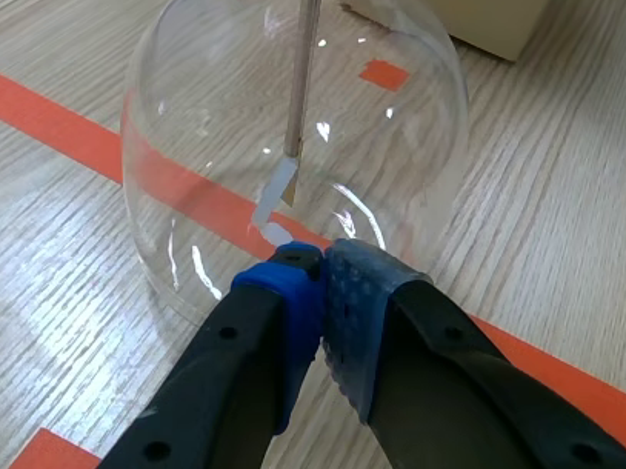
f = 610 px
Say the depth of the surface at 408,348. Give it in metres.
0.094
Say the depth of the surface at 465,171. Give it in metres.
0.246
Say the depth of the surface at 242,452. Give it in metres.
0.082
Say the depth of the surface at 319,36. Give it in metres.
0.124
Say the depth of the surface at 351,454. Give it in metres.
0.168
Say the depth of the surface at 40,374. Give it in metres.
0.169
